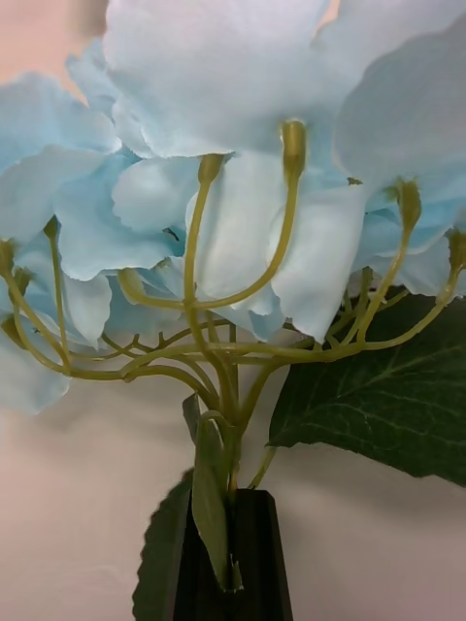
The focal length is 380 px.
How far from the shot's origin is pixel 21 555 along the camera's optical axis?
135 mm

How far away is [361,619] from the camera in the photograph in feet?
0.413

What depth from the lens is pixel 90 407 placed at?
141 millimetres

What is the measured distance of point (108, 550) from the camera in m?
0.133

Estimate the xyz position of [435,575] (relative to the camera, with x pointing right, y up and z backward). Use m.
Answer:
(0.069, -0.089, -0.127)

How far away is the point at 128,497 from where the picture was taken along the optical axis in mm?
136

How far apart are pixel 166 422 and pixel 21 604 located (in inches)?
3.16

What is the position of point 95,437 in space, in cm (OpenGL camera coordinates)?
(-5.0, -4.7, -13.9)

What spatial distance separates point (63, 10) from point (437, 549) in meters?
0.262

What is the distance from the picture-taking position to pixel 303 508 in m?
0.132

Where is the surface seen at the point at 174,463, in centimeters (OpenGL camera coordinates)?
(-2.0, -5.5, -13.7)

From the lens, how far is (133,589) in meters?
0.131

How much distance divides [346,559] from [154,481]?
0.233 ft

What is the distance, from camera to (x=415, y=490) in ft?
0.428

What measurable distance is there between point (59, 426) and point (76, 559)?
0.047 m

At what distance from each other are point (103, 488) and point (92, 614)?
4.2 cm

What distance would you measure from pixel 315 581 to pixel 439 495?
2.05 inches

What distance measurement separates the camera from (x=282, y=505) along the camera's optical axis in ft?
0.436
